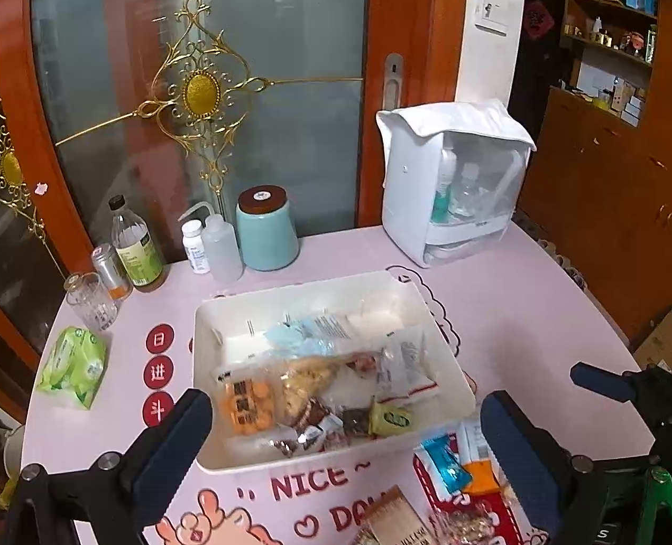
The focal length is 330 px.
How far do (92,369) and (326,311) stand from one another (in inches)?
16.28

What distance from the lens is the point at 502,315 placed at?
1.762ft

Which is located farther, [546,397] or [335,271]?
[335,271]

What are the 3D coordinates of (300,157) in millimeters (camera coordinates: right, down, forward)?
(-71, -232, 623)

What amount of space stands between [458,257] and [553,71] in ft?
7.05

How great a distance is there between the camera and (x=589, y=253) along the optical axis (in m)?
1.60

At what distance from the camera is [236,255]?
1.907ft

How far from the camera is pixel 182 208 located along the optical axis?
23.96 inches

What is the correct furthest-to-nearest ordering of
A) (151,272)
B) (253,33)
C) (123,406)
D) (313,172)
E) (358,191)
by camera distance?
(358,191), (313,172), (151,272), (253,33), (123,406)

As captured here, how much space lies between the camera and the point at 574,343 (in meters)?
0.48

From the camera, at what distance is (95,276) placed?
0.49 m

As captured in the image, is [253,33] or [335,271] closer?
[253,33]

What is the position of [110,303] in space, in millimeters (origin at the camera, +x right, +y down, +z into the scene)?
(-445, 52, 529)

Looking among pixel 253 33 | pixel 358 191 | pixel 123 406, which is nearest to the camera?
pixel 123 406

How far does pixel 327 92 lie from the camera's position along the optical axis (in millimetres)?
547

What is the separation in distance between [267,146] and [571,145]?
196.9cm

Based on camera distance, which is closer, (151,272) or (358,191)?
(151,272)

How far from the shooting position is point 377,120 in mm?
578

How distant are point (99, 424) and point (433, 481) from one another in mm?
487

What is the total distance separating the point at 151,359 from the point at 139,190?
1.078 feet

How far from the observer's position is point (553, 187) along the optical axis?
179.6 centimetres

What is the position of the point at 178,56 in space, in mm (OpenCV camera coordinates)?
(-263, -371, 411)

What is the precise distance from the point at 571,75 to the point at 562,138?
24.18 inches
